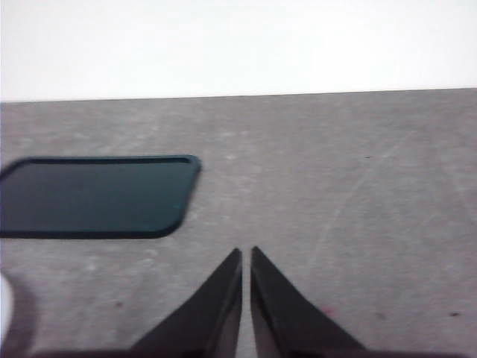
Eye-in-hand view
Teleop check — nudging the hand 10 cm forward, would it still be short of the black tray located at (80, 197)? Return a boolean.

true

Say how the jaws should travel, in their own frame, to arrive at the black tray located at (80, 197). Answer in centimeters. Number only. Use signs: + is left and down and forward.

+18.9, +8.9, +25.0

